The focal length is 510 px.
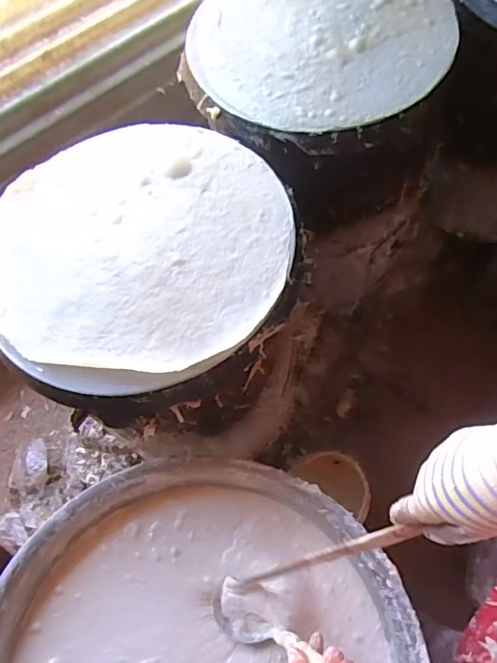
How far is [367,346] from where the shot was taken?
140.9cm

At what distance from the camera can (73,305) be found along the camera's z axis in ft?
1.95

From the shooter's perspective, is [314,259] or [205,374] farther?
[314,259]

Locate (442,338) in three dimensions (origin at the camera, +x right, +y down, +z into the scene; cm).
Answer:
(54.7, 2.2, 141.2)

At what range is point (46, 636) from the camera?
0.61 m

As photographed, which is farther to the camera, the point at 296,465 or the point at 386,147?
the point at 296,465

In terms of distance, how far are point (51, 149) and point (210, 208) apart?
90.6 centimetres

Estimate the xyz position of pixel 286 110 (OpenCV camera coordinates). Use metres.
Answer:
(0.051, -0.292, 0.708)

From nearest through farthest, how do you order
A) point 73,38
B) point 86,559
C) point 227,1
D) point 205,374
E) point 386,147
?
point 205,374 → point 86,559 → point 386,147 → point 227,1 → point 73,38

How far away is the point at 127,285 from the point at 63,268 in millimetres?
88

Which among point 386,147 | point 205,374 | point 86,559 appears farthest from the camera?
point 386,147

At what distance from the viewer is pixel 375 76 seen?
2.340 ft

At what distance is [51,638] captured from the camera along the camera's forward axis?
610 mm

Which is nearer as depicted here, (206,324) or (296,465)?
(206,324)

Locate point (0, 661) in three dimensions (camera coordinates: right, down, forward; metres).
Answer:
(-0.305, 0.405, 0.591)

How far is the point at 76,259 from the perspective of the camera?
2.032 ft

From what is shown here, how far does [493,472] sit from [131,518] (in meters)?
0.49

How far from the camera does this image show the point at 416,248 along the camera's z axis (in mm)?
1247

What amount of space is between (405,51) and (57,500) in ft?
4.08

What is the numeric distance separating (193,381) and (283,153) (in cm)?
36.5

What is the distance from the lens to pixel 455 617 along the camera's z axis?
992 millimetres

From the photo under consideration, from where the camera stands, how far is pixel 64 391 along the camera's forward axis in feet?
1.81

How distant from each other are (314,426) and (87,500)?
74.3 cm
